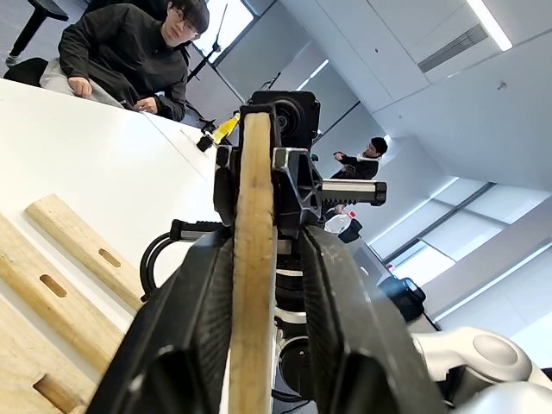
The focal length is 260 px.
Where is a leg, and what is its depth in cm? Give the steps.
Position in the image: (254, 260)
Edges: (234, 262), (275, 264)
Size in the image = √((275 - 234)² + (264 - 262)²) = 41 px
True size ≈ 1.3 cm
Depth = focal length × true size / size in the image = 260 × 1.3 / 41 = 8.2 cm
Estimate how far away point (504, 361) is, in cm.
25.1
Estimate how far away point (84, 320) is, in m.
0.260
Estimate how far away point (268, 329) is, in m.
0.083
